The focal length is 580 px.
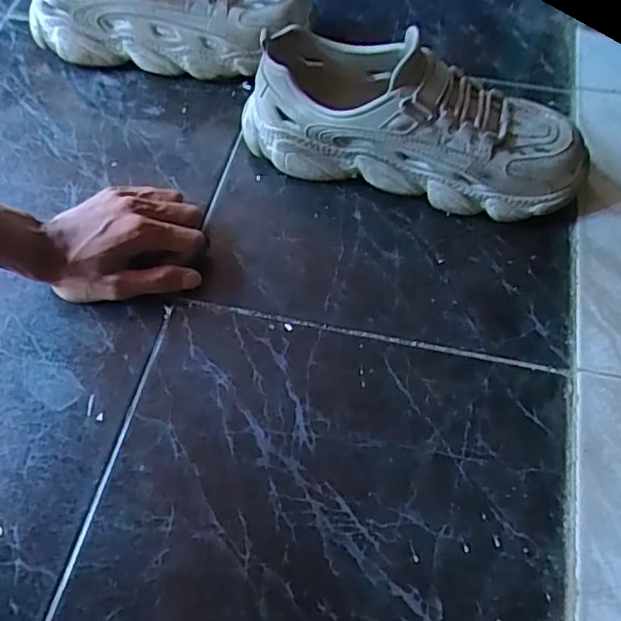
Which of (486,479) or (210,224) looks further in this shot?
(210,224)

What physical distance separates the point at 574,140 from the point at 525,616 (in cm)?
33.4

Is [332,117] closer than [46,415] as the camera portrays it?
No

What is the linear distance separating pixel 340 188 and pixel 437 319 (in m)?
0.148

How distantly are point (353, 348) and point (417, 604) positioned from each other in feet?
0.571

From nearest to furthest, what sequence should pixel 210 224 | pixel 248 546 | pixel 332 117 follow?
pixel 248 546
pixel 332 117
pixel 210 224

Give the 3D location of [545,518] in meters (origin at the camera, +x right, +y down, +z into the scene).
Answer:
(0.149, 0.132, 0.370)

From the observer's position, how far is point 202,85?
580 mm

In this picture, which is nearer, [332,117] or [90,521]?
[90,521]

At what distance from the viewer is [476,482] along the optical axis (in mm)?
381

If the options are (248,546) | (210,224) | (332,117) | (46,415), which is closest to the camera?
(248,546)

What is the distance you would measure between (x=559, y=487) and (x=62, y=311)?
0.381m

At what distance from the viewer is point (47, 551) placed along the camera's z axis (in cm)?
36.9

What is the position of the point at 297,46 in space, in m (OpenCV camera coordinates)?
(-0.011, -0.219, 0.483)

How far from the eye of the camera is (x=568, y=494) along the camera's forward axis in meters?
0.376

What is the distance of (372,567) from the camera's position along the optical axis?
360 mm

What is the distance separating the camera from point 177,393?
42.1 cm

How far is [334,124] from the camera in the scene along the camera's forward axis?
460mm

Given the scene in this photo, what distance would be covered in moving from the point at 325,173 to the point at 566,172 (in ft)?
0.634

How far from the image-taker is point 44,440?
0.404 meters

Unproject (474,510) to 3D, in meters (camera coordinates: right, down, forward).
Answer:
(0.105, 0.128, 0.373)

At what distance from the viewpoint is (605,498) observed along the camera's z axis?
36.9cm

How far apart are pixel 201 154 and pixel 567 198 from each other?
1.051 ft
